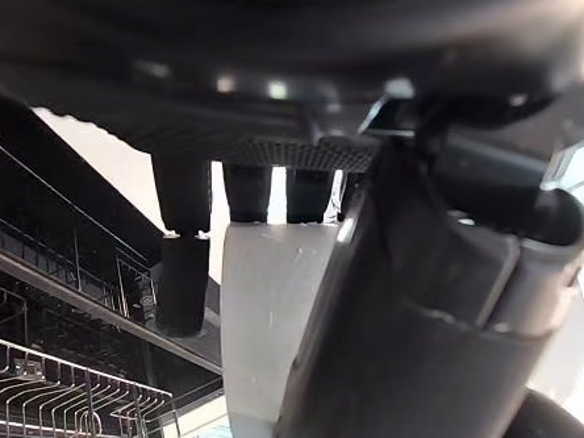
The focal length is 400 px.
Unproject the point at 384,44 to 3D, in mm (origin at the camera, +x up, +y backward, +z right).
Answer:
(19, -46, 10)

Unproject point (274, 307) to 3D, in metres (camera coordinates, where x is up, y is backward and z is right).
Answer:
(-0.026, -0.115, -0.005)

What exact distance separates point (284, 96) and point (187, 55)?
12 millimetres

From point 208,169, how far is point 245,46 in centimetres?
8.1

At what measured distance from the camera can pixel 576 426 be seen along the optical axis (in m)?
0.08

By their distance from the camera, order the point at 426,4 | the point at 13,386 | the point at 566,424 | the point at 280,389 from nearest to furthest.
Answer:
the point at 426,4, the point at 566,424, the point at 280,389, the point at 13,386

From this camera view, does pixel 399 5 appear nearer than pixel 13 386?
Yes

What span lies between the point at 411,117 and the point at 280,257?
0.07 m

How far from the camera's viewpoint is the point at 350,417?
5.9 centimetres

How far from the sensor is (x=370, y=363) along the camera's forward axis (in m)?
0.06

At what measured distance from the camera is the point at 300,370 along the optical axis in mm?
70

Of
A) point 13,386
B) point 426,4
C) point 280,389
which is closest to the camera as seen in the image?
point 426,4

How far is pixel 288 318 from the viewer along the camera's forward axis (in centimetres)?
11.3

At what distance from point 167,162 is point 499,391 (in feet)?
0.34

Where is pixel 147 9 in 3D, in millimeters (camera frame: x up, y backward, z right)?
(22, -46, -15)

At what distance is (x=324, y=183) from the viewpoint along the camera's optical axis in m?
0.14

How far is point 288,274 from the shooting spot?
11.9cm

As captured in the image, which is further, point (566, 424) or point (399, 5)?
point (566, 424)

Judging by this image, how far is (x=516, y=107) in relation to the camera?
0.05 meters

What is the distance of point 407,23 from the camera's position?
4.5 cm

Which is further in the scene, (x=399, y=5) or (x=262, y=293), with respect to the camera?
(x=262, y=293)

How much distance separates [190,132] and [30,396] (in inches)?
21.34

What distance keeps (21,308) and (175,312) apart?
1.201ft
